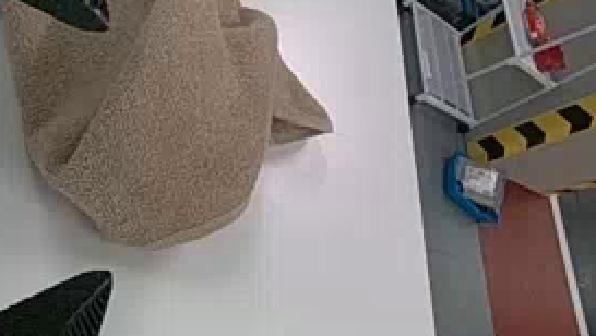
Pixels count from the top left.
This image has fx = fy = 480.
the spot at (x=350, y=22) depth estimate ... 510 millimetres.
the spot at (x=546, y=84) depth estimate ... 1910 millimetres.
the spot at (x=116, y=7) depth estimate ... 284 millimetres.
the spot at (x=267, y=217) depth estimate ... 358 millimetres.
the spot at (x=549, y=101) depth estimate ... 2022 millimetres.
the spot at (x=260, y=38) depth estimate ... 312 millimetres.
